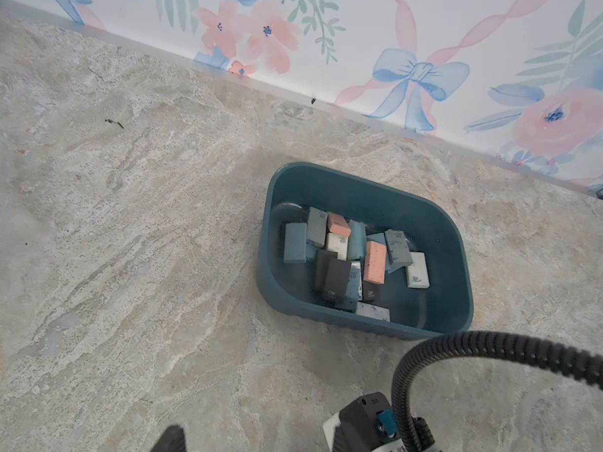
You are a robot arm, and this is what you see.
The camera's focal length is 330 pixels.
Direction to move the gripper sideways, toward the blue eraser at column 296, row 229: right.
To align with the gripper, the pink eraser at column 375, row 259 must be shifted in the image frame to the left.
